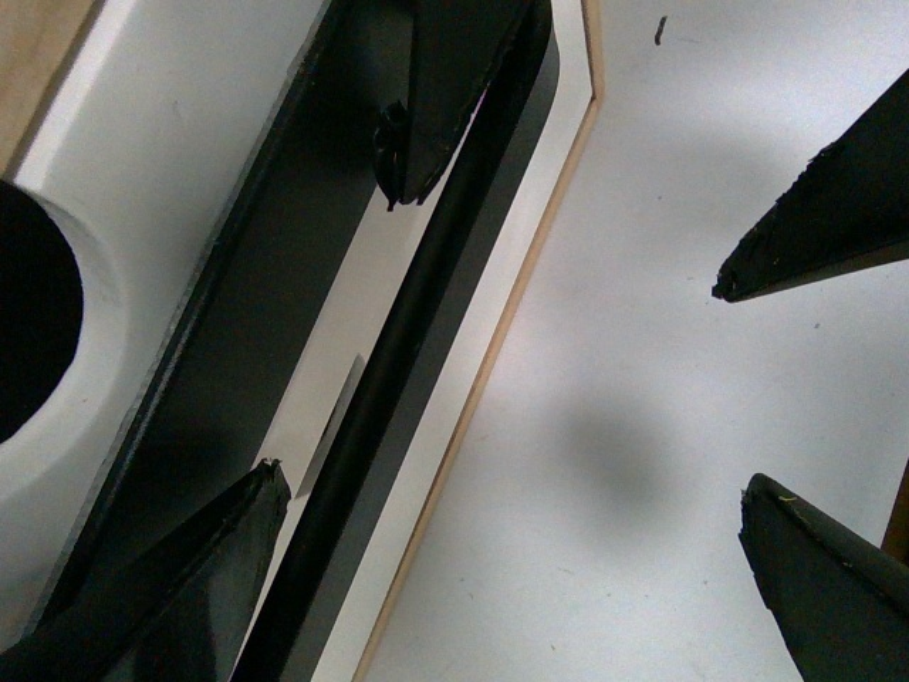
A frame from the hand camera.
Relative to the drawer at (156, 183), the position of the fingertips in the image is lower.
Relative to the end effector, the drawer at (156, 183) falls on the left.
